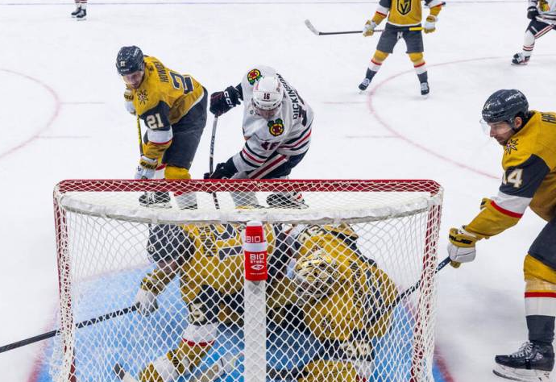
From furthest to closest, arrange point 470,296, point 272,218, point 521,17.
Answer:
point 521,17, point 470,296, point 272,218

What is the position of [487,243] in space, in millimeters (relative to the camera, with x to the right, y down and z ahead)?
(1165, 293, 3652)

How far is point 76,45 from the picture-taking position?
8.17 m

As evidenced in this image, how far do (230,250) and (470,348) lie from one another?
1.27 meters

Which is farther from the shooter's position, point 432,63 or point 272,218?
point 432,63

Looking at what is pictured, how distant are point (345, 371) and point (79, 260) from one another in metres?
1.02

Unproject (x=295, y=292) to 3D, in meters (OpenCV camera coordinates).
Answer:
(0.06, 0.34, 2.15)

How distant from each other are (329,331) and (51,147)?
3.37 meters

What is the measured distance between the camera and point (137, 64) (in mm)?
3061

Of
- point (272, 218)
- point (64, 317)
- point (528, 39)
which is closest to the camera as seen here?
point (272, 218)

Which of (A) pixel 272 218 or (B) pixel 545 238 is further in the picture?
(B) pixel 545 238

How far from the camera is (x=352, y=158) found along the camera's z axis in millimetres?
4817

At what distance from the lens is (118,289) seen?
283 cm

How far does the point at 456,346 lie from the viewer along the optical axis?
9.10 ft

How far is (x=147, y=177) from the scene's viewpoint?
3.25 m

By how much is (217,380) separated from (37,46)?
6.91 metres

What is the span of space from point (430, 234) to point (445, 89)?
4906 mm

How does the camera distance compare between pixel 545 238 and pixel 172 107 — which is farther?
pixel 172 107

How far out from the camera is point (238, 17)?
397 inches

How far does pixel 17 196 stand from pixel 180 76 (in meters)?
1.46

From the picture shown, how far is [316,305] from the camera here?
2240 millimetres

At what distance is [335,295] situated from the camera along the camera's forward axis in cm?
225

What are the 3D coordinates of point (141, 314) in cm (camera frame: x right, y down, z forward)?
(-53, 48, 250)
